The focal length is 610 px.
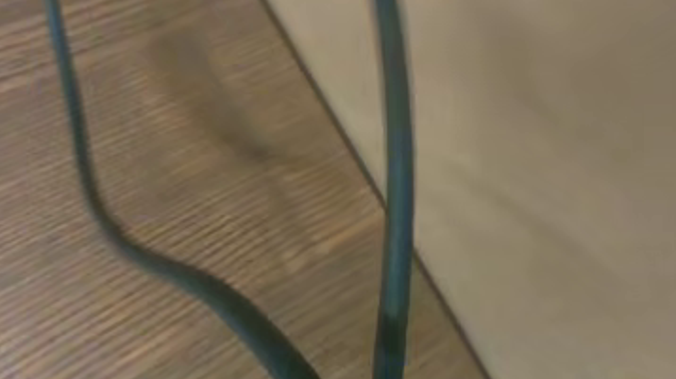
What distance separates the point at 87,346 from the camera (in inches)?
8.00

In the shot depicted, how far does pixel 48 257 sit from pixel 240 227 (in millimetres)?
63

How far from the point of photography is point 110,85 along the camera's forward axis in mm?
222

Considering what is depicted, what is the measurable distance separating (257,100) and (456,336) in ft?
0.41

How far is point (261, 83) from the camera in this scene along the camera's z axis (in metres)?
0.24

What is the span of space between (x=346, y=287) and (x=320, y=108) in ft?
0.24

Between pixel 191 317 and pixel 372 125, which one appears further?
pixel 372 125

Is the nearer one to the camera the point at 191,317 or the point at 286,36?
the point at 191,317

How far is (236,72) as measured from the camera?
240 millimetres

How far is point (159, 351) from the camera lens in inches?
8.28

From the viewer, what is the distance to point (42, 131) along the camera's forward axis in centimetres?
21.1

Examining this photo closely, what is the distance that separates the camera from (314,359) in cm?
22.8

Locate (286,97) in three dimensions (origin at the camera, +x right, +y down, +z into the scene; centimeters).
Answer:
(-2.0, -3.7, 24.5)

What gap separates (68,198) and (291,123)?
84 mm

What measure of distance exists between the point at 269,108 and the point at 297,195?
0.04 meters

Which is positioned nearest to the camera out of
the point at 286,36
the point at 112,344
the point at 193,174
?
the point at 112,344

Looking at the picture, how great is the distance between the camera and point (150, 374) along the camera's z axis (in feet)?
0.68

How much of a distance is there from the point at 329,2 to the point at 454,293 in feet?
0.39

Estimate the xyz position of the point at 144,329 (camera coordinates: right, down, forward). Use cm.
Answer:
(-6.4, 4.7, 21.0)

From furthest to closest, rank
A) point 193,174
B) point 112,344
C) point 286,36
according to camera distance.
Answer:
point 286,36, point 193,174, point 112,344

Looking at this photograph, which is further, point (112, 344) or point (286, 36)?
point (286, 36)

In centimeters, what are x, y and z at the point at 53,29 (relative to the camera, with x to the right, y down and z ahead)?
(-9.8, -5.6, 21.8)

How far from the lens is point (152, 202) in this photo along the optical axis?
0.22 m
